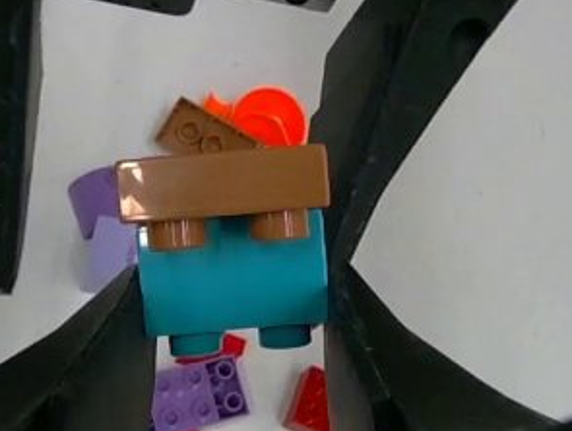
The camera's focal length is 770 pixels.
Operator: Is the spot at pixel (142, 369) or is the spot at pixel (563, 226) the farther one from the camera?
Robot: the spot at pixel (563, 226)
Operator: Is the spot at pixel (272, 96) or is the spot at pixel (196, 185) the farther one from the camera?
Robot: the spot at pixel (272, 96)
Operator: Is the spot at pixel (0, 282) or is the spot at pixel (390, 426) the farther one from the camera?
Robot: the spot at pixel (0, 282)
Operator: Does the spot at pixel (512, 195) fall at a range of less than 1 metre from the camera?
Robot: yes
